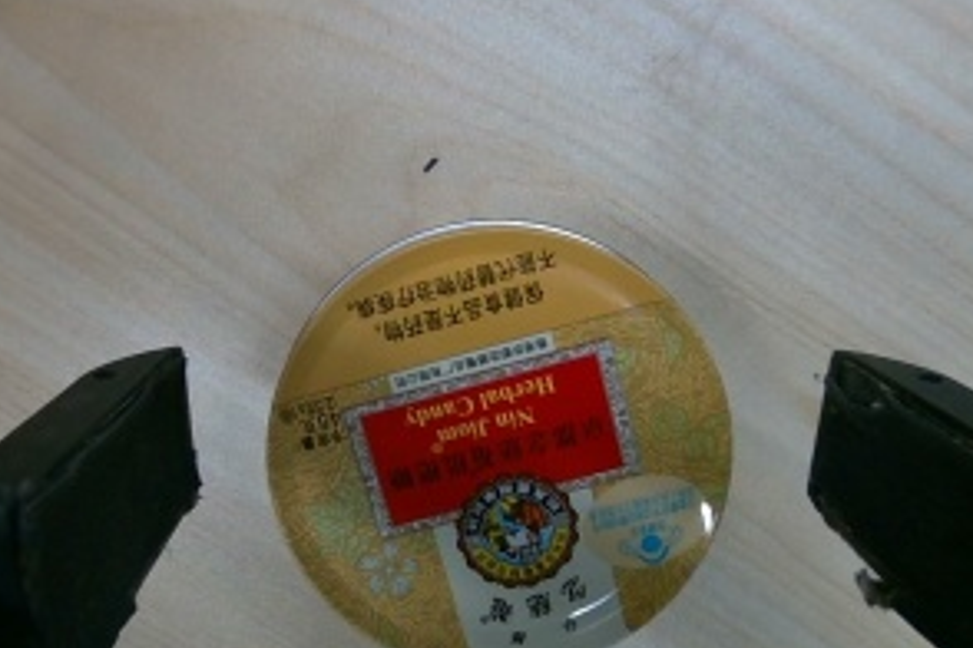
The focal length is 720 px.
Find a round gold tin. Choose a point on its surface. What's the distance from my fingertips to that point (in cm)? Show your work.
Where the fingertips would meet: pixel (492, 375), depth ≈ 11.2 cm
Round gold tin: pixel (498, 438), depth ≈ 10.7 cm
Ahead = object depth − fingertip depth = 10.7 − 11.2 = -0.5 cm
Right of the fingertips ≈ 0.0 cm
Down from the fingertips ≈ 0.9 cm
Straight-line distance = √(ahead² + right² + down²) = √((-0.5)² + 0.0² + 0.9²) = 1.0 cm
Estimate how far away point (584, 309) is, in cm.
10.5
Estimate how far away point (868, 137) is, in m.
0.124
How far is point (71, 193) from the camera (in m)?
0.125
